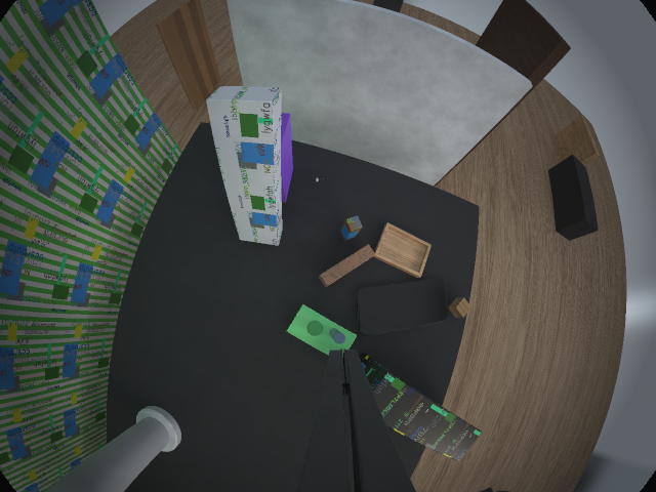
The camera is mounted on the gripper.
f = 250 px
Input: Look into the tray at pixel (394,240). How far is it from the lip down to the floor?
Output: approx. 8 mm
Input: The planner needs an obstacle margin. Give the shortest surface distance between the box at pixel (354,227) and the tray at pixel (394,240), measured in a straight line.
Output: approx. 39 mm
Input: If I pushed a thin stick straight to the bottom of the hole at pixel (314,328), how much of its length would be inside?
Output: approx. 11 mm
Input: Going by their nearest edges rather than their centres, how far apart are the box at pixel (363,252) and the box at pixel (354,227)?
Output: approx. 23 mm
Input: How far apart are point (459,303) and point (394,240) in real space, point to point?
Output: approx. 157 mm
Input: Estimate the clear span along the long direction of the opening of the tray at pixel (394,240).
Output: approx. 77 mm
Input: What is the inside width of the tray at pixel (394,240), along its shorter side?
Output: approx. 50 mm
